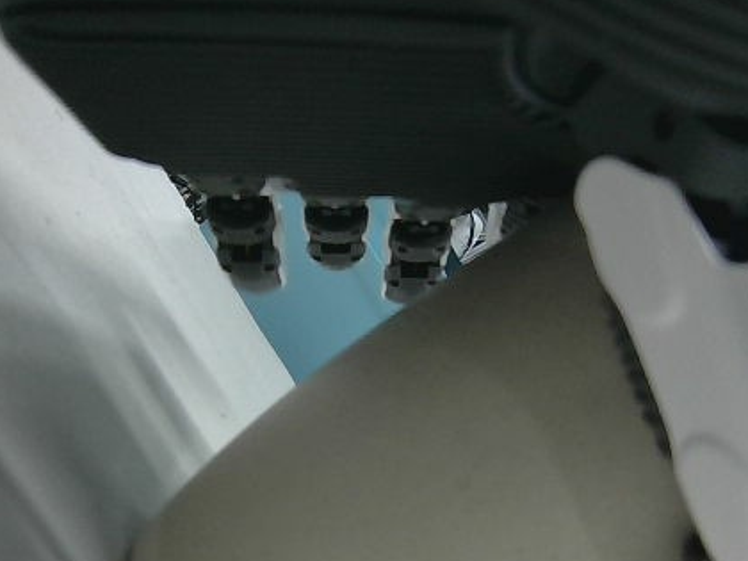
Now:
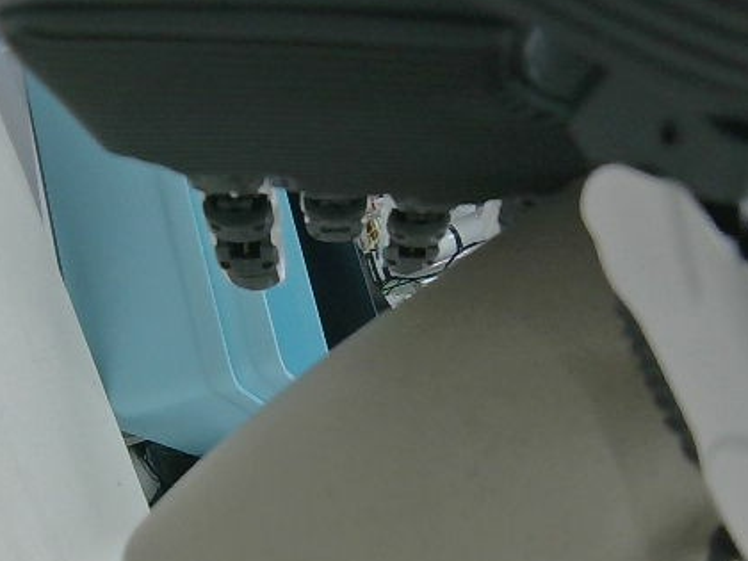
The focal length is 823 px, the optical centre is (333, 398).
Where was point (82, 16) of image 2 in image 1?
on the gripper
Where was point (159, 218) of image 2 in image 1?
hidden
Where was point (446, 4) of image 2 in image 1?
on the gripper
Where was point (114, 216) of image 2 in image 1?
hidden
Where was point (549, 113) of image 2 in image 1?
on the gripper
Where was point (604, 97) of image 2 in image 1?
on the gripper
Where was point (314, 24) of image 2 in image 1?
on the gripper
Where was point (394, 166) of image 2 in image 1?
on the gripper
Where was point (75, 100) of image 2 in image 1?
on the gripper
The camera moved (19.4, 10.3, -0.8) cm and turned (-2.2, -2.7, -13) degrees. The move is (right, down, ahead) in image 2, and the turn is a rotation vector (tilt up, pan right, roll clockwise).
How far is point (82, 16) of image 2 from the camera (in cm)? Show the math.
Match in image 1: it moves with the camera, so can't triangulate
Estimated depth ~ 7.6 cm
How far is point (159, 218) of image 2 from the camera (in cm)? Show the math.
Match in image 1: hidden, so can't triangulate
Estimated depth ~ 54.1 cm
